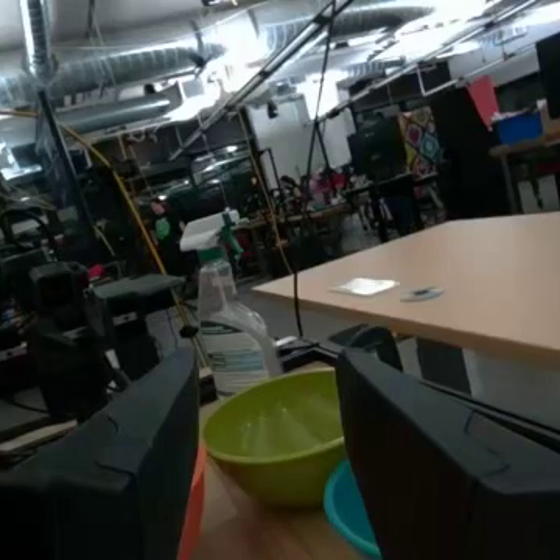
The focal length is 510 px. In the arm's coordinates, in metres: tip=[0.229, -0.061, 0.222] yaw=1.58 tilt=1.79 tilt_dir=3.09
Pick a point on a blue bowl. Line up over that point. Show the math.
Blue bowl: pixel (343, 498)
Where the gripper would land: below the picture
Gap right in the picture ≈ 0.031 m
Gap up in the picture ≈ 0.229 m
Picture right, in the arm's axes = (cos(yaw), sin(yaw)) = (cos(1.58), sin(1.58)) = (-0.009, 1.000)
Picture up, in the arm's axes = (-sin(yaw), cos(yaw)) = (-1.000, -0.009)
Move = gap right · picture right + gap up · picture up = 0.031 · (-0.009, 1.000) + 0.229 · (-1.000, -0.009) = (-0.229, 0.029) m
Goal = tip + move = (0.229, -0.061) + (-0.229, 0.029) = (0.000, -0.032) m
Length of the move = √((-0.229)² + 0.029²) = 0.231 m
Lined up already (within 0.02 m)? 0.231 ≥ 0.02, so no
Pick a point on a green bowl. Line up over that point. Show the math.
Green bowl: pixel (273, 436)
Where the gripper would land: below the picture
Gap right in the picture ≈ -0.007 m
Gap up in the picture ≈ 0.391 m
Picture right, in the arm's axes = (cos(yaw), sin(yaw)) = (cos(1.58), sin(1.58)) = (-0.009, 1.000)
Picture up, in the arm's axes = (-sin(yaw), cos(yaw)) = (-1.000, -0.009)
Move = gap right · picture right + gap up · picture up = -0.007 · (-0.009, 1.000) + 0.391 · (-1.000, -0.009) = (-0.391, -0.011) m
Goal = tip + move = (0.229, -0.061) + (-0.391, -0.011) = (-0.162, -0.072) m
Length of the move = √((-0.391)² + (-0.011)²) = 0.391 m
Lined up already (within 0.02 m)? 0.391 ≥ 0.02, so no
